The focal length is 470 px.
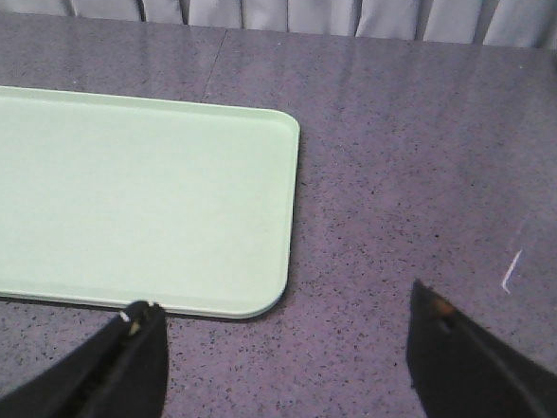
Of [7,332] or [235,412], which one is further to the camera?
[7,332]

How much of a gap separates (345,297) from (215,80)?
34.5 cm

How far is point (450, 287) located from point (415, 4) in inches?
18.29

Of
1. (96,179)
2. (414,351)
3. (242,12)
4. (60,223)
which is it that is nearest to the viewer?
(414,351)

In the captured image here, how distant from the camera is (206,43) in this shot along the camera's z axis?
0.651 m

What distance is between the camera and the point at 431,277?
36.0cm

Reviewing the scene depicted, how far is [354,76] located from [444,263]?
0.311m

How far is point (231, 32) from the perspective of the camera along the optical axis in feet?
2.227

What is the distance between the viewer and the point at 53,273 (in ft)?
1.122

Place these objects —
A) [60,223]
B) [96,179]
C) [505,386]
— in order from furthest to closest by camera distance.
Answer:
1. [96,179]
2. [60,223]
3. [505,386]

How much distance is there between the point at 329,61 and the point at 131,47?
0.267 m

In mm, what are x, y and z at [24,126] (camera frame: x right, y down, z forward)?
(-258, -84, 475)

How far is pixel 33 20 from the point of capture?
67.9cm

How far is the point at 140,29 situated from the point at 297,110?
0.302 meters

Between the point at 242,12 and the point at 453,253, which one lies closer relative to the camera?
the point at 453,253

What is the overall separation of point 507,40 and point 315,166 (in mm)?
426

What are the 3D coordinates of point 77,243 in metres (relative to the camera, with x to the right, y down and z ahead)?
(-0.157, 0.026, 0.364)

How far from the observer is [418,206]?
16.51 inches

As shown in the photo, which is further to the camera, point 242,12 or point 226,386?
point 242,12

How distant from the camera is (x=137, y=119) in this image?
494 mm

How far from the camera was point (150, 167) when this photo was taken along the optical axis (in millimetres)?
437

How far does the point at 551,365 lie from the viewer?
310 mm

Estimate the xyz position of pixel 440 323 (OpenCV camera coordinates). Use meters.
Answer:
(0.033, 0.023, 0.095)
